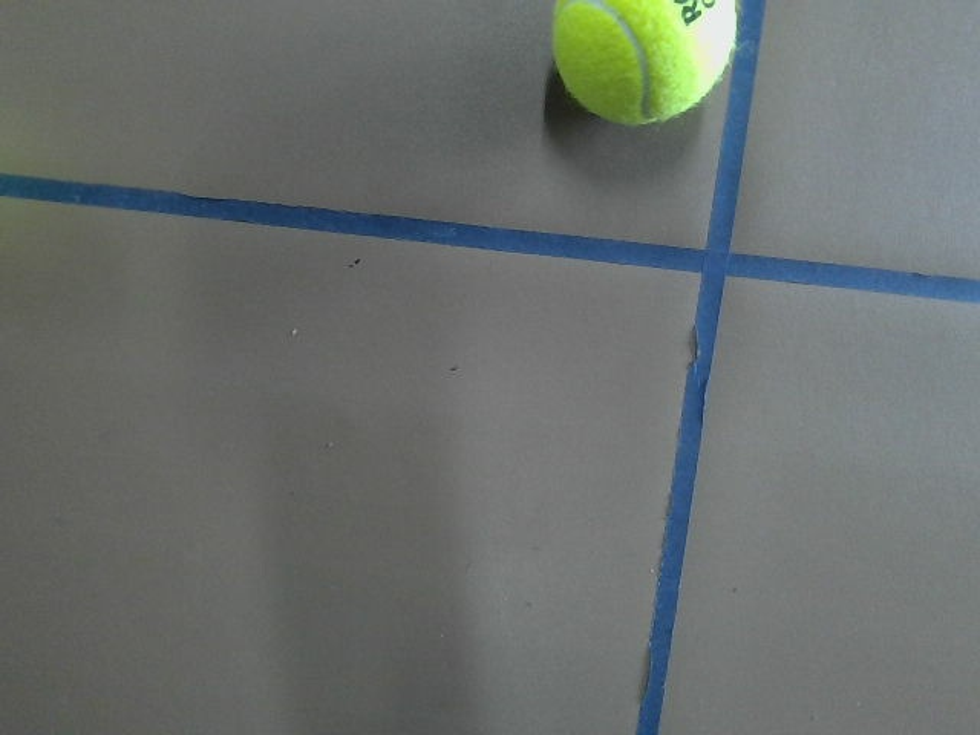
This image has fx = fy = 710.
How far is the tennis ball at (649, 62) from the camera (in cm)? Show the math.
Actual size ≈ 6.6 cm
Opposite edges: (555, 62), (731, 62)
Size in pixels = 731 - 555 = 176 px
Depth = focal length · actual size / size in pixels = 710 · 6.6 / 176 = 26.6 cm
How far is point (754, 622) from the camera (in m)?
0.328
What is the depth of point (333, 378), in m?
0.325
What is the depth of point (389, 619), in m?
0.335
